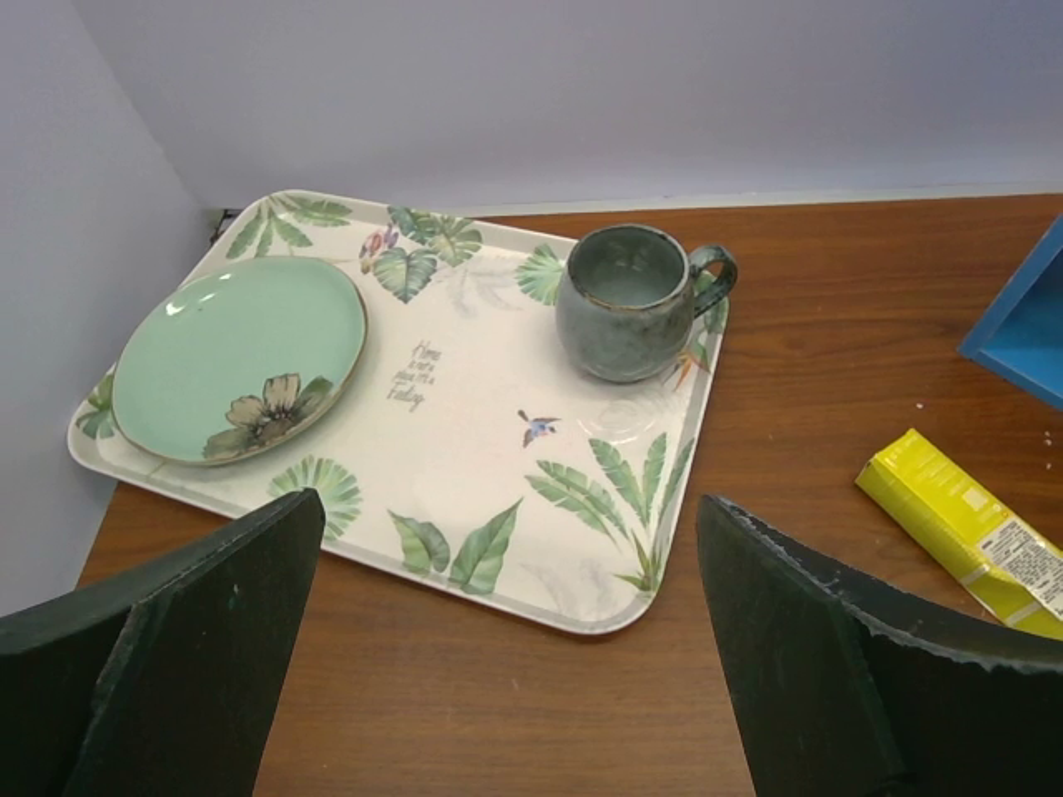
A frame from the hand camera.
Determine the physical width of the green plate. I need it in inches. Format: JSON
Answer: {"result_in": 8}
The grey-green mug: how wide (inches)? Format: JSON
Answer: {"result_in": 4}
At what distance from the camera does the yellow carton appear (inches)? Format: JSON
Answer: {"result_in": 15}
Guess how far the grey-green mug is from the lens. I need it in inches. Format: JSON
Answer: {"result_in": 16}
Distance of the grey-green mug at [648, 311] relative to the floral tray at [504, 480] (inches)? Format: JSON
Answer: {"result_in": 6}
